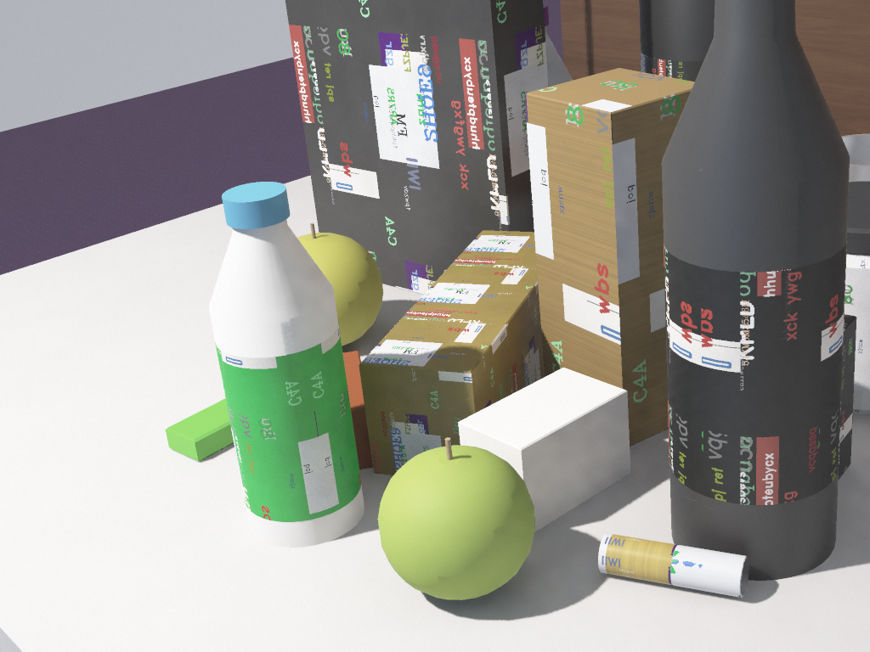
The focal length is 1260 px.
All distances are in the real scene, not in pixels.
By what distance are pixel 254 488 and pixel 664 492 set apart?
0.680 ft

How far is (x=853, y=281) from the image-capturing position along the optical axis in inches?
25.86

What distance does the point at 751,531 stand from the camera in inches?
21.87

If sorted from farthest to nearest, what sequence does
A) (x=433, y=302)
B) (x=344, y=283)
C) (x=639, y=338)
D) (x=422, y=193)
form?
(x=422, y=193) > (x=344, y=283) > (x=433, y=302) > (x=639, y=338)

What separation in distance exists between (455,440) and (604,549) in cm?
11.5

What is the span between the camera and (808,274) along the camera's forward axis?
50.8 centimetres

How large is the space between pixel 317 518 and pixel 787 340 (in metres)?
0.246

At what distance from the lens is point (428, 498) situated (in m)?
0.545

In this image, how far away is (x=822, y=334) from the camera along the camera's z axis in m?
0.523

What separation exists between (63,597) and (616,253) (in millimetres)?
321

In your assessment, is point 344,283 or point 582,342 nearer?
point 582,342

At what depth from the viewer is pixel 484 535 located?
1.773ft

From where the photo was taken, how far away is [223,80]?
554.2cm

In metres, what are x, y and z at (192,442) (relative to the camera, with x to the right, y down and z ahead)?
(-0.138, 0.066, 0.712)

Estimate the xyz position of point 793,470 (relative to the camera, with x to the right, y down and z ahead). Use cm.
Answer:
(15.5, 6.3, 54.3)

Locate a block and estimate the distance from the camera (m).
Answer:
[557, 439], 0.611 m

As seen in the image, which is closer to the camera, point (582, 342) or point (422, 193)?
point (582, 342)

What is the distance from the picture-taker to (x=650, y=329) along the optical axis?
0.666 m

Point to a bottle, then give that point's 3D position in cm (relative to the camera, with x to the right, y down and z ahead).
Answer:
(284, 377), at (-7.1, 2.4, 58.9)
